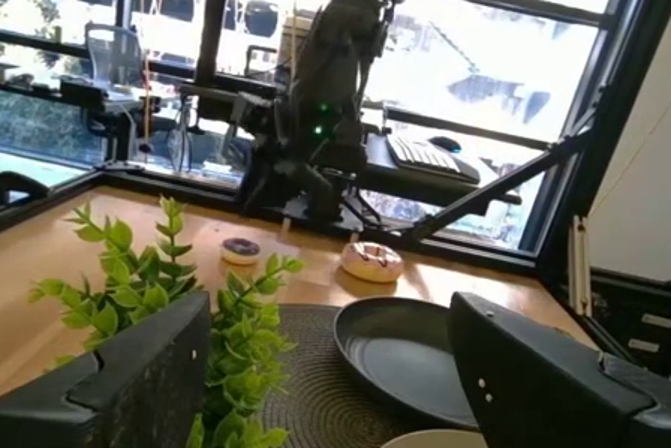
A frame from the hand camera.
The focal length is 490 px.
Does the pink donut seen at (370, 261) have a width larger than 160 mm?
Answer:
No
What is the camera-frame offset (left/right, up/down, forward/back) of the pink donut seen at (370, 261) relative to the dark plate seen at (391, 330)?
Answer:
Left by 1 mm / up by 62 mm / forward by 123 mm
